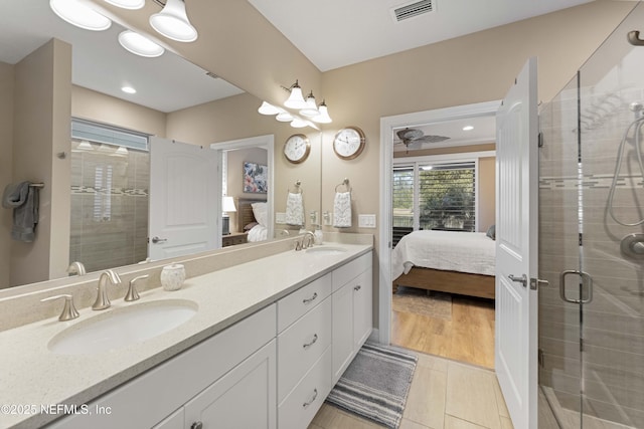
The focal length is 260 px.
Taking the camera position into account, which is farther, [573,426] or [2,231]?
[573,426]

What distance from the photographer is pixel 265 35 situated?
1960 mm

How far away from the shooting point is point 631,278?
1.42 meters

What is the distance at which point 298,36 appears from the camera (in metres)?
2.15

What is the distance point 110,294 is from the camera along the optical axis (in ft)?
3.41

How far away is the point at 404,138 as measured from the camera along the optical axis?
3.99 meters

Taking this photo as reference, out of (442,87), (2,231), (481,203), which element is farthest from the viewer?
(481,203)

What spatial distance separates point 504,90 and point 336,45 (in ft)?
4.56

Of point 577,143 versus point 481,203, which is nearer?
point 577,143

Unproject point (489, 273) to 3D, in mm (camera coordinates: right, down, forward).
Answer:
(2035, 721, 3152)

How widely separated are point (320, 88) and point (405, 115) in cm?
94

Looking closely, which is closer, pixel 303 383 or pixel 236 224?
pixel 303 383

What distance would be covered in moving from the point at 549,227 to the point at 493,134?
3.71 meters

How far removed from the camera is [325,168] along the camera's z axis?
8.58ft

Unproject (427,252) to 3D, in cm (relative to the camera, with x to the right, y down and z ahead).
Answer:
(144, 52, 355)

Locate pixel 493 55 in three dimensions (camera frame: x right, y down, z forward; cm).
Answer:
(132, -122, 199)

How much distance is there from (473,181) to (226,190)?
5188mm

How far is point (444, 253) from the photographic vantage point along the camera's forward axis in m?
3.44

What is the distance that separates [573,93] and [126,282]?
2.72 metres

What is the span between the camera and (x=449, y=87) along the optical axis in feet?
6.97

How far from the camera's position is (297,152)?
7.98 feet

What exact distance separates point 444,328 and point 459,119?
2038 mm

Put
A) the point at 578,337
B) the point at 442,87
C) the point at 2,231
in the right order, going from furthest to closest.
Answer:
the point at 442,87 > the point at 578,337 > the point at 2,231
